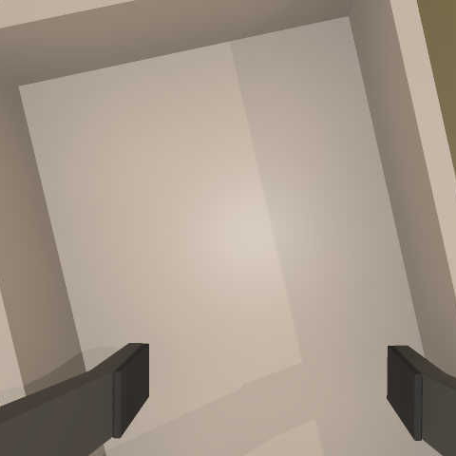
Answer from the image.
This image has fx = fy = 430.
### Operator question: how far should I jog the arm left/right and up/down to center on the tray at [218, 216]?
19 millimeters to the left / 55 millimeters up

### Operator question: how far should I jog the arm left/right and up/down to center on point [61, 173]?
78 millimeters to the left / 71 millimeters up

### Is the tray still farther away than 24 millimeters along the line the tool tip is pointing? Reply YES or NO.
NO

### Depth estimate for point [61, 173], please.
160 millimeters

